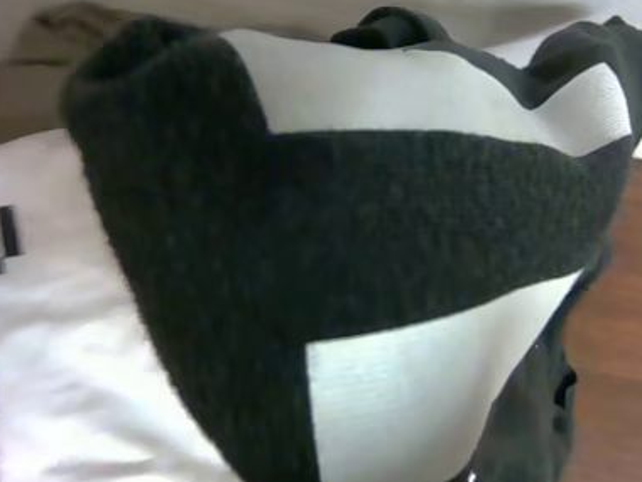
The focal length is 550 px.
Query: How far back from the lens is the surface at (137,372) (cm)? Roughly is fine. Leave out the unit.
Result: 26
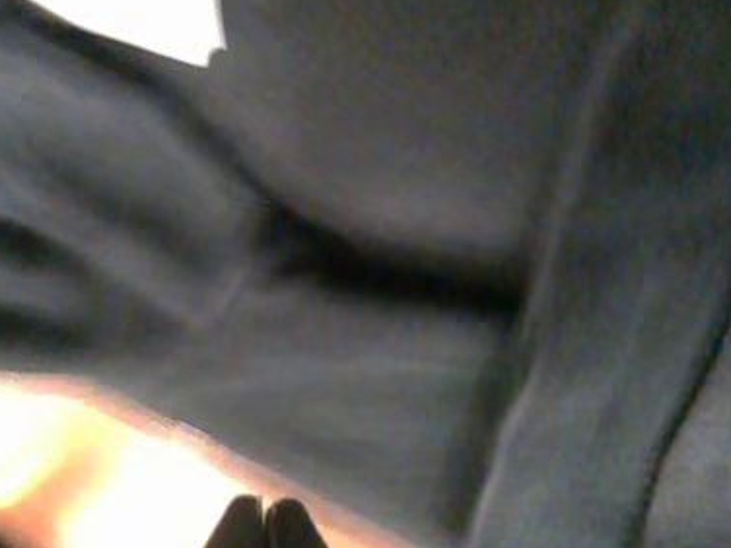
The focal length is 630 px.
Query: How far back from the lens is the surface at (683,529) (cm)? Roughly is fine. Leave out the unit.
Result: 11
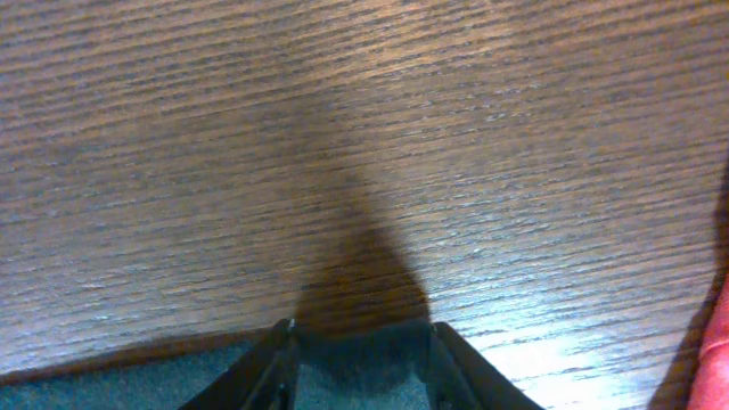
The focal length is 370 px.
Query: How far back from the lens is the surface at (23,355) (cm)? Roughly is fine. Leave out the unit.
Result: 10
